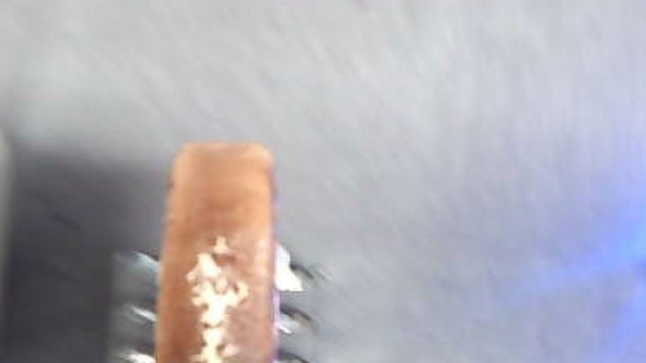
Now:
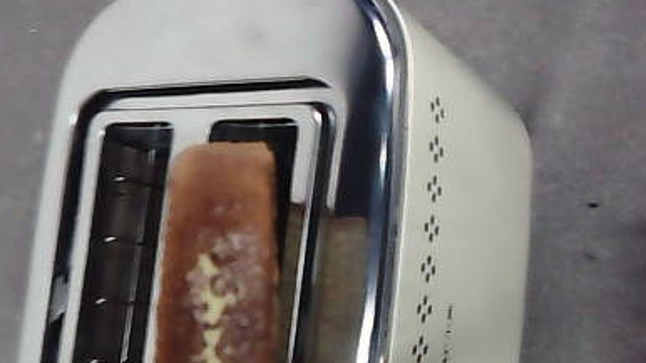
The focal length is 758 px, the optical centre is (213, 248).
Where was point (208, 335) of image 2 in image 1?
moved
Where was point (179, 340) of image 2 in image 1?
moved
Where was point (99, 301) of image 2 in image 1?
out of view
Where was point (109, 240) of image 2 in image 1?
out of view
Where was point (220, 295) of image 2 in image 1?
moved
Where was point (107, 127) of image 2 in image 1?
out of view
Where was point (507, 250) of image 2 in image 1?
out of view
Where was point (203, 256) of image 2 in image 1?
moved
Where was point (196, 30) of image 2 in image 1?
out of view
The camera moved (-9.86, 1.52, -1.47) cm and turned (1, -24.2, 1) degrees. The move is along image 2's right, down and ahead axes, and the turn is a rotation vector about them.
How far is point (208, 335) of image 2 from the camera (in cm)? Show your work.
Same point in image 1: it moved, so can't triangulate
Estimated depth ≈ 10.3 cm
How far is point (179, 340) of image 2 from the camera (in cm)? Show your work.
Same point in image 1: it moved, so can't triangulate
Estimated depth ≈ 10.4 cm
